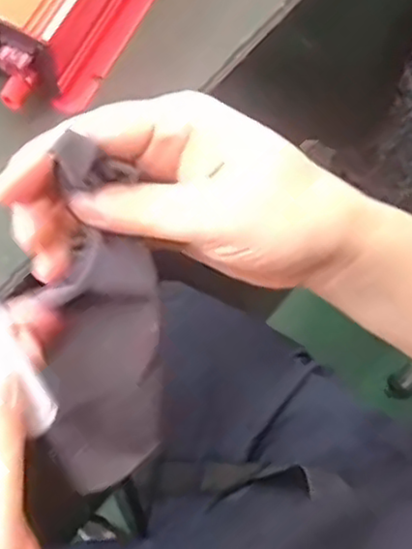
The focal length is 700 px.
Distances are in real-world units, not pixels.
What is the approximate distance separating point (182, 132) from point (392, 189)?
86.8 centimetres

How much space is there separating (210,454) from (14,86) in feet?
0.968

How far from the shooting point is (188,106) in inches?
10.42

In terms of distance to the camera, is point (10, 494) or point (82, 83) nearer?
point (10, 494)

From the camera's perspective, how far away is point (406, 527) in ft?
0.881

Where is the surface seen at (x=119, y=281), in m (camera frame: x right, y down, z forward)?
(-0.033, 0.003, 0.261)

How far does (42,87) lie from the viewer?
0.421m

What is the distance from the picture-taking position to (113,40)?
459 mm

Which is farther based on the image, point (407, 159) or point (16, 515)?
point (407, 159)

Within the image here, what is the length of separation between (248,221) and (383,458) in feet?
0.837

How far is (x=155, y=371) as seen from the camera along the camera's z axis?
0.283 metres

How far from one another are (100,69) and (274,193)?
0.235 meters

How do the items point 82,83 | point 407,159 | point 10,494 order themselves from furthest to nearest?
1. point 407,159
2. point 82,83
3. point 10,494

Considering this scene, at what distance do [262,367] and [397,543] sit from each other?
263 millimetres

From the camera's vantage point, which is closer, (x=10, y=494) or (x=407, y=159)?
(x=10, y=494)

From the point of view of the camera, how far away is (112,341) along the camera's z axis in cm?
27.4

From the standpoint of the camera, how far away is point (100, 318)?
0.270 m

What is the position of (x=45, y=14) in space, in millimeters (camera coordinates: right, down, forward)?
(-91, -147, 389)

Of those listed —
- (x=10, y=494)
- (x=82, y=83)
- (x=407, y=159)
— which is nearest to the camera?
(x=10, y=494)

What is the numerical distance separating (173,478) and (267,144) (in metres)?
0.335

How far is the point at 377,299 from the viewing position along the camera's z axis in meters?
0.316

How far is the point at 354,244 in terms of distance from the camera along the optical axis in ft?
0.924

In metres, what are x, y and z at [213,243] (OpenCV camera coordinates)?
(0.002, -0.011, 0.263)
